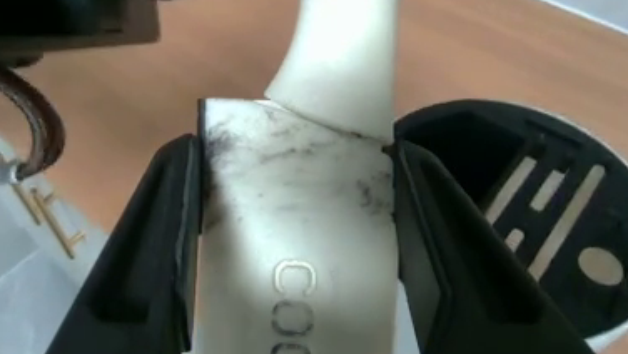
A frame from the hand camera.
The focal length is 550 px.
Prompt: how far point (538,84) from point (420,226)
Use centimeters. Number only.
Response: 62.6

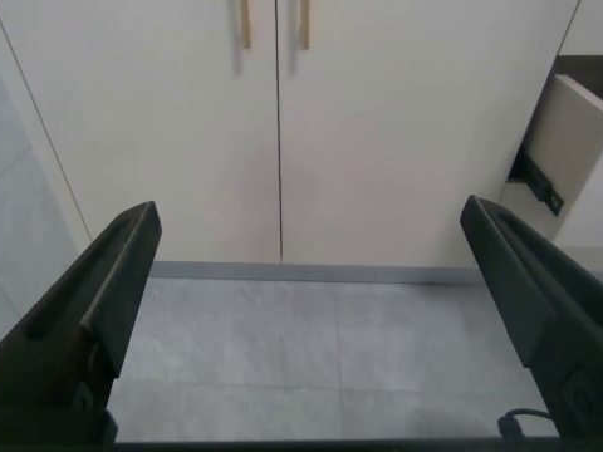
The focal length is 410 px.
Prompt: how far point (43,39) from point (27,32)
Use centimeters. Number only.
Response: 2.4

